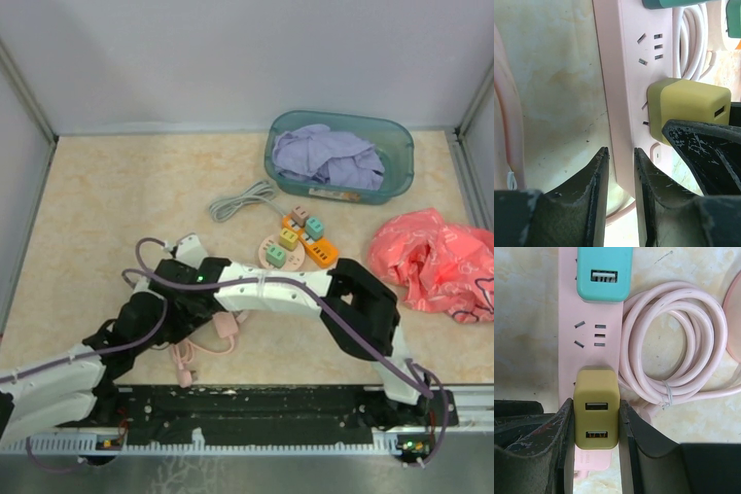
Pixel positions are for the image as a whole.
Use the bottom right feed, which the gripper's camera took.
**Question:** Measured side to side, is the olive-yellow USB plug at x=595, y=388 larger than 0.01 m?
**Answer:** yep

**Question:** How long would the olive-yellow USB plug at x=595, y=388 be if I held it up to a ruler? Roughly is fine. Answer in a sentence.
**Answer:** I'd say 0.05 m.

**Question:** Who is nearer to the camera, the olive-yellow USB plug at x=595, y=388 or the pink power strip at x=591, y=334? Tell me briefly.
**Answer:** Should be the olive-yellow USB plug.

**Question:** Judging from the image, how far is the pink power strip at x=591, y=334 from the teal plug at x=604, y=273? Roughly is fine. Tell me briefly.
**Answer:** Around 0.06 m.

